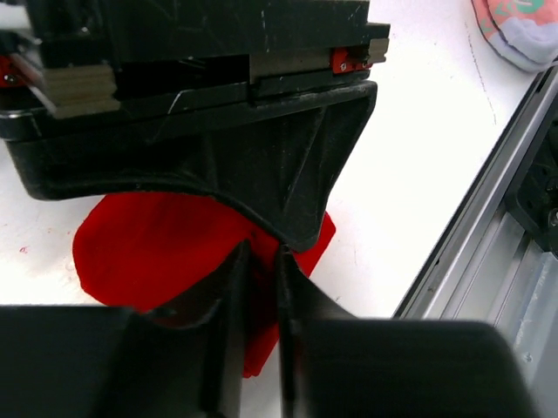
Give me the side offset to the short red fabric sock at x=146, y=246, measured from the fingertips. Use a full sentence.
To line the gripper up with the short red fabric sock at x=146, y=246, it needs to move 5.4 centimeters to the left.
